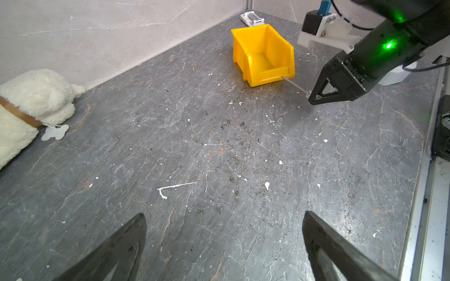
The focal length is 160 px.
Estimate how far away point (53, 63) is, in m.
0.394
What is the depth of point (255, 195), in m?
0.273
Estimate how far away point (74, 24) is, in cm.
38.8
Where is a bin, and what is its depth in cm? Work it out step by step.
Location: (262, 58)
Opposite edges: (232, 59), (293, 50)
Span in the image = sqrt((293 - 232)^2 + (59 - 50)^2) = 62 px
Actual span ≈ 18.3 cm
Depth = focal length * actual span / span in the image = 160 * 18.3 / 62 = 47.2 cm
